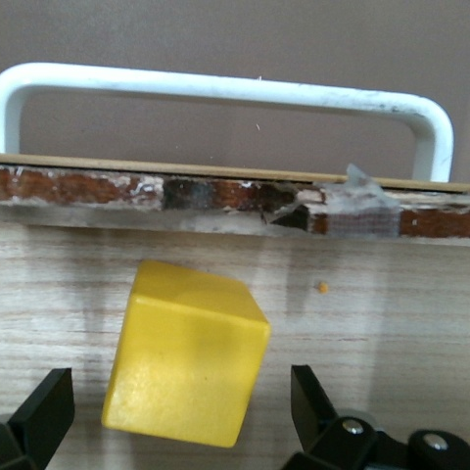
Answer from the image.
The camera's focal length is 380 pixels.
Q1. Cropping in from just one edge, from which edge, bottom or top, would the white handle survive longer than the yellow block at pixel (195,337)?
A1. Bottom.

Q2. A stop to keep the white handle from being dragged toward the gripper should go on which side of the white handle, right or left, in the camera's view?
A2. Right.

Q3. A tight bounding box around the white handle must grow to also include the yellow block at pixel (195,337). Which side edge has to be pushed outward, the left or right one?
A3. Right.

